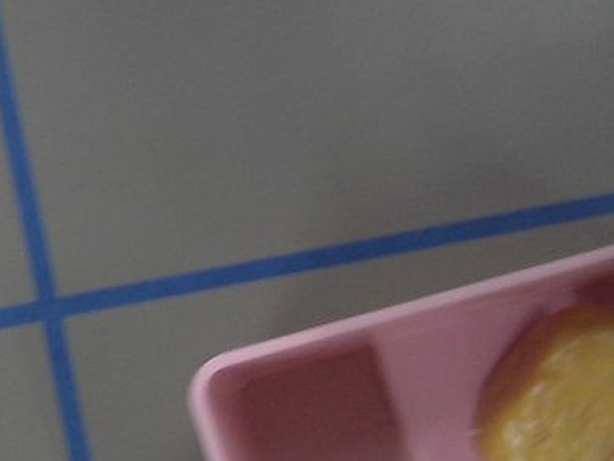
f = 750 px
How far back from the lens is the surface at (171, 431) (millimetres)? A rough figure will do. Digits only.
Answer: 335
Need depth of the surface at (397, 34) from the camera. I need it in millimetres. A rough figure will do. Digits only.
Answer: 378
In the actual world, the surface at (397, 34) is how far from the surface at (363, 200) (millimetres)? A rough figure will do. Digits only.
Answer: 84
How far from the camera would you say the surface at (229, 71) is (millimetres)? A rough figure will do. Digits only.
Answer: 369
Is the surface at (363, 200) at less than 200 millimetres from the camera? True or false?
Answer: False
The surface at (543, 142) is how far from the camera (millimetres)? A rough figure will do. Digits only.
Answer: 372
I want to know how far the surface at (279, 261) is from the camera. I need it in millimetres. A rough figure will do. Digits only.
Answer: 353
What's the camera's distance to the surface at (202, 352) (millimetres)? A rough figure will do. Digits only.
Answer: 343
